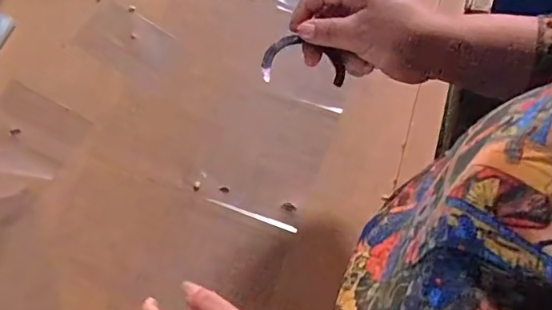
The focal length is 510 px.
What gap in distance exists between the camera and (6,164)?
1.676 feet

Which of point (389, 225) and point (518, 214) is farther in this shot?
point (389, 225)

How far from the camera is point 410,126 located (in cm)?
48.7

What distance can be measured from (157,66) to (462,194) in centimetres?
39.6

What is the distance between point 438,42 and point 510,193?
0.625ft

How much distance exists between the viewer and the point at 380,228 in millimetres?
330

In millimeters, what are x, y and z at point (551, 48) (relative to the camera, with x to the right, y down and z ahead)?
(186, -72, 345)

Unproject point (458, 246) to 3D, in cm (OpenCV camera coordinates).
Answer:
(7.0, 3.5, 19.8)

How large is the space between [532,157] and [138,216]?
0.37 metres

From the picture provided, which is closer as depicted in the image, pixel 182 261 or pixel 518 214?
pixel 518 214

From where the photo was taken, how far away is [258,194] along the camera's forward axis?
48.7 centimetres

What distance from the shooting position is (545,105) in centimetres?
22.3

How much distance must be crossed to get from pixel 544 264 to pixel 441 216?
4.9 cm

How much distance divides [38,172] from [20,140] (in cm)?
4.6

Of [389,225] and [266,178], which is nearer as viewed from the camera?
[389,225]

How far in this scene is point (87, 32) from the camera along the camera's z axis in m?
0.56

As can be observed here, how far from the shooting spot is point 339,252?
461 mm

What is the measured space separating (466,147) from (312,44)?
16.7 centimetres

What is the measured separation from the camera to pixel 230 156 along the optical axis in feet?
1.65

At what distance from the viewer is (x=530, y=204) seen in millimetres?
186

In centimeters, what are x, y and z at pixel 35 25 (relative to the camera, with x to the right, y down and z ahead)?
(-26.5, -14.2, 56.4)

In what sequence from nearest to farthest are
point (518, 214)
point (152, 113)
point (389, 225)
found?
1. point (518, 214)
2. point (389, 225)
3. point (152, 113)

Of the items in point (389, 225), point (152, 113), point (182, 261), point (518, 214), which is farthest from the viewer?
point (152, 113)
